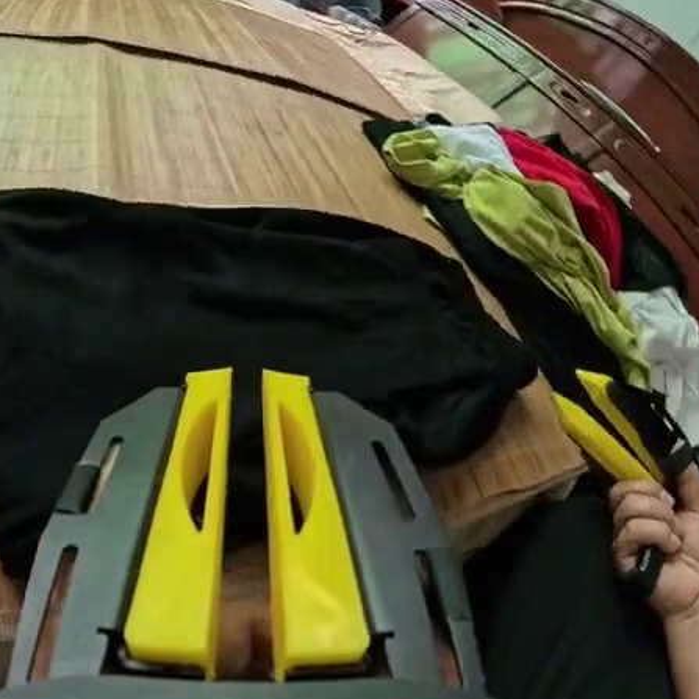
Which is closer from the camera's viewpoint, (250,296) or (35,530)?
(35,530)

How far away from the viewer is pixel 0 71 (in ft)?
1.363

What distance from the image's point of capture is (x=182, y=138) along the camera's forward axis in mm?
507

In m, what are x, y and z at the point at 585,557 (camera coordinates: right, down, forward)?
(0.249, 0.198, 0.392)

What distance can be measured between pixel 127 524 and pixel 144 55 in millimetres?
829

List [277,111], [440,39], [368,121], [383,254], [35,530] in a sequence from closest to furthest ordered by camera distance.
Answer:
[35,530] → [383,254] → [277,111] → [368,121] → [440,39]

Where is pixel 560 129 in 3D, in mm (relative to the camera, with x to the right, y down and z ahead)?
(677, -672, 1231)

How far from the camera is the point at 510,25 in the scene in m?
1.455

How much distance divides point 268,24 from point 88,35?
0.737 metres

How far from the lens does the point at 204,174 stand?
0.479 m

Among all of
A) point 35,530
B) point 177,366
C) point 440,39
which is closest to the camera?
point 35,530

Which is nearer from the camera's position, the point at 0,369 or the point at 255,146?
the point at 0,369

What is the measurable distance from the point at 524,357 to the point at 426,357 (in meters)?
0.148

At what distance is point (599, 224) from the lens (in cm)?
70.1

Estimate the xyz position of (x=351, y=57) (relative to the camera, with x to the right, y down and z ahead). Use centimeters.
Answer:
(5.0, -94.3, 128.3)

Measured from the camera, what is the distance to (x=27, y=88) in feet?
1.378

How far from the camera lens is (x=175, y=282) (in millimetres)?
330

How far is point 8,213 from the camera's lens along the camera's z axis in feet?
0.878

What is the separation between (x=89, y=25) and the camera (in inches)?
23.65

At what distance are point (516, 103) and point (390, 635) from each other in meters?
1.622

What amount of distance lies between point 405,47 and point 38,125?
1654mm

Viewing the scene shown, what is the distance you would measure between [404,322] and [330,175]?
11.97 inches

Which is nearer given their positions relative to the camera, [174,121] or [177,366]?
[177,366]
